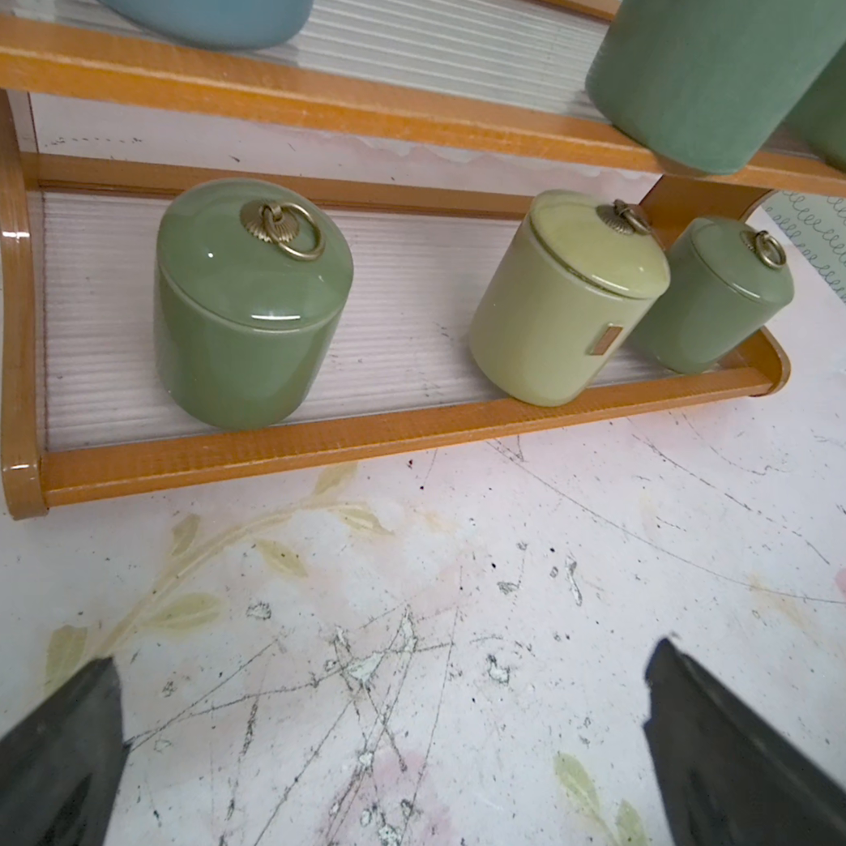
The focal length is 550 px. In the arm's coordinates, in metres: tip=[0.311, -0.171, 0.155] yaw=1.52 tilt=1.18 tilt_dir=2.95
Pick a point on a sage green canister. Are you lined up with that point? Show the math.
Sage green canister: at (250, 249)
Going straight down, the gripper lands at: (264, 777)
Gap right in the picture ≈ -0.041 m
Gap up in the picture ≈ 0.136 m
Picture right, in the arm's axes = (cos(yaw), sin(yaw)) = (cos(1.52), sin(1.52)) = (0.051, 0.999)
Picture up, in the arm's axes = (-sin(yaw), cos(yaw)) = (-0.999, 0.051)
Move = gap right * picture right + gap up * picture up = -0.041 * (0.051, 0.999) + 0.136 * (-0.999, 0.051) = (-0.138, -0.034) m
New position = tip + move = (0.311, -0.171) + (-0.138, -0.034) = (0.173, -0.205) m
Distance to move = sqrt((-0.138)^2 + (-0.034)^2) = 0.142 m
Lined up (within 0.02 m)? 0.142 >= 0.02, so no
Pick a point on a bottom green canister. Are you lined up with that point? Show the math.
Bottom green canister: at (732, 284)
Going straight down, the gripper lands at: (264, 777)
Gap right in the picture ≈ 0.233 m
Gap up in the picture ≈ 0.229 m
Picture right, in the arm's axes = (cos(yaw), sin(yaw)) = (cos(1.52), sin(1.52)) = (0.051, 0.999)
Picture up, in the arm's axes = (-sin(yaw), cos(yaw)) = (-0.999, 0.051)
Move = gap right * picture right + gap up * picture up = 0.233 * (0.051, 0.999) + 0.229 * (-0.999, 0.051) = (-0.217, 0.244) m
New position = tip + move = (0.311, -0.171) + (-0.217, 0.244) = (0.094, 0.073) m
Distance to move = sqrt((-0.217)^2 + 0.244^2) = 0.327 m
Lined up (within 0.02 m)? 0.327 >= 0.02, so no
